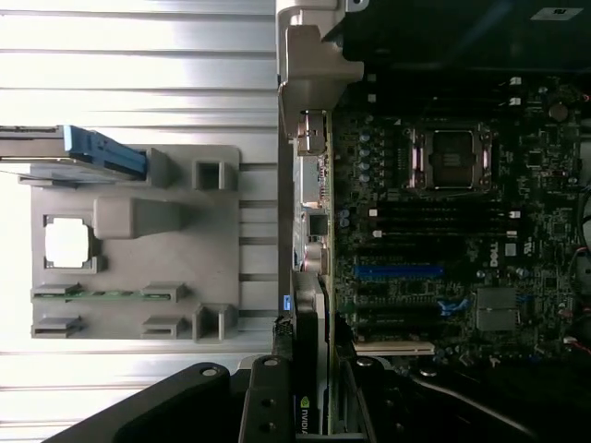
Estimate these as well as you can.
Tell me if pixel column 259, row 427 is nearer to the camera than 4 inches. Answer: Yes.
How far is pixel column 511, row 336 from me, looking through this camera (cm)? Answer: That's 38.9 centimeters.
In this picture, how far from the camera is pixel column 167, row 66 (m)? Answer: It's about 0.385 meters away.
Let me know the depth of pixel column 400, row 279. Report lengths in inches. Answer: Estimated at 15.0 inches.
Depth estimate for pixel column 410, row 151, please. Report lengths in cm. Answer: Maybe 37.6 centimeters.
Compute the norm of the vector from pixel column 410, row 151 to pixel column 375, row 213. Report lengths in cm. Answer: Straight line: 7.8 centimeters.
